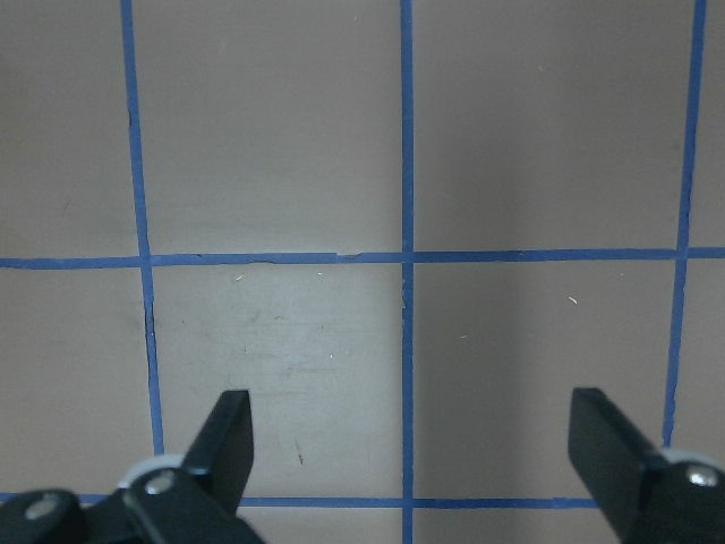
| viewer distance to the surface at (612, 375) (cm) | 48.3 |
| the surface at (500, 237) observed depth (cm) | 46.8 |
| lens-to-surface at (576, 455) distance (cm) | 13.9 |
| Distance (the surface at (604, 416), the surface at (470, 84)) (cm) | 38.0 |
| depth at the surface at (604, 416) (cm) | 12.3 |
